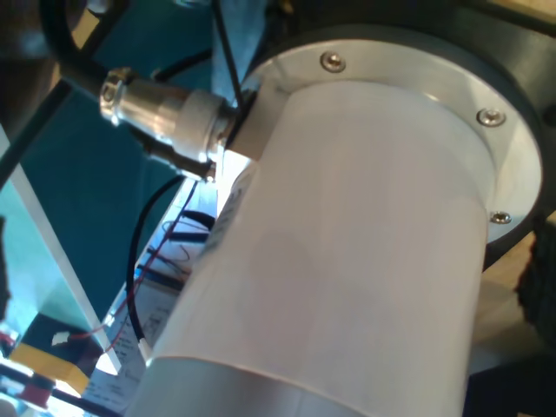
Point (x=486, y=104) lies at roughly 172 millimeters from the camera.
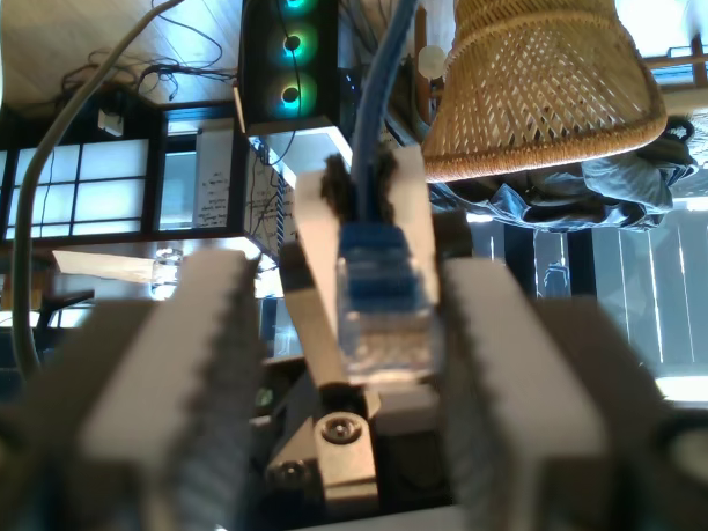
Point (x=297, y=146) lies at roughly 1750 millimeters from the camera.
